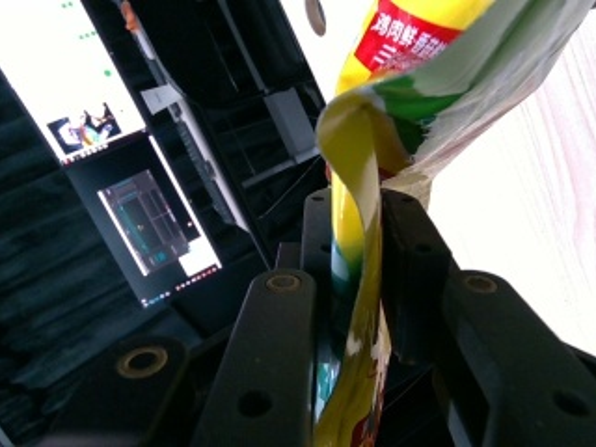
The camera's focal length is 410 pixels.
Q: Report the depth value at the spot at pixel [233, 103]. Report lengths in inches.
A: 48.6 in
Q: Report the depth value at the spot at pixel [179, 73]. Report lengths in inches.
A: 45.3 in
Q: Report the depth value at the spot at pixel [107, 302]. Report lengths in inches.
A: 83.3 in
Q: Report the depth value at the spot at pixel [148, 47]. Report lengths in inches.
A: 45.6 in
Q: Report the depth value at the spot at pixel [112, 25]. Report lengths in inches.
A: 63.3 in
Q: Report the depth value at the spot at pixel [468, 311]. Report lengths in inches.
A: 2.6 in
